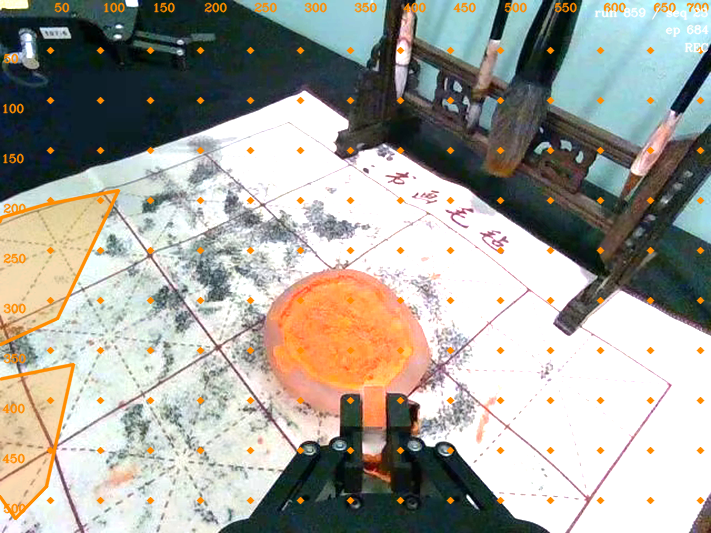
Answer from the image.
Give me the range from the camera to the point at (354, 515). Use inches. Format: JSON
{"answer_in": 3.8}
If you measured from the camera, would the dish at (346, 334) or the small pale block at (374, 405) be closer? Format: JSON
{"answer": "small pale block"}
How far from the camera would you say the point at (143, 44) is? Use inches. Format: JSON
{"answer_in": 12.3}
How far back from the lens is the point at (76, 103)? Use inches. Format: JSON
{"answer_in": 18.5}
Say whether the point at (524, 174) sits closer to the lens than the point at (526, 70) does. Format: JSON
{"answer": false}
